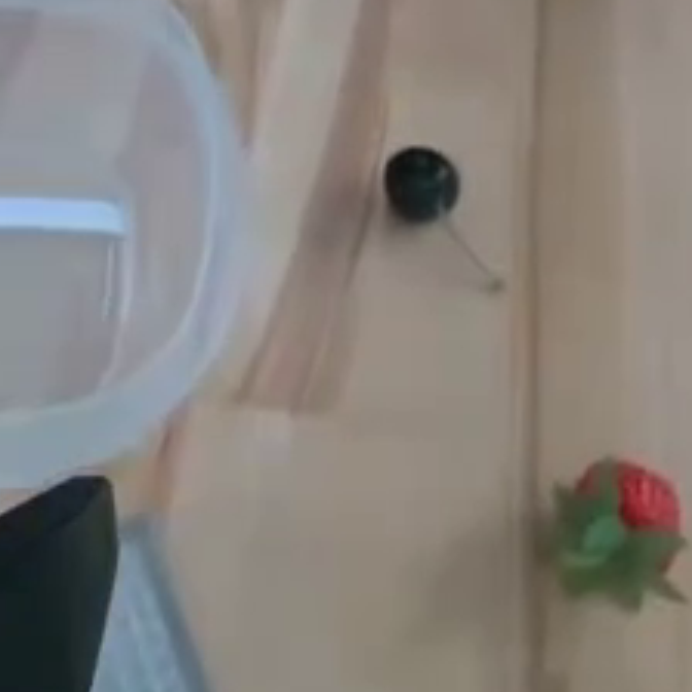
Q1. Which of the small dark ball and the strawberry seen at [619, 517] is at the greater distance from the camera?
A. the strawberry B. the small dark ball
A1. B

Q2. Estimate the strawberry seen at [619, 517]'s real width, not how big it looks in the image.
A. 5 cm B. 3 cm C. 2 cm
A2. B

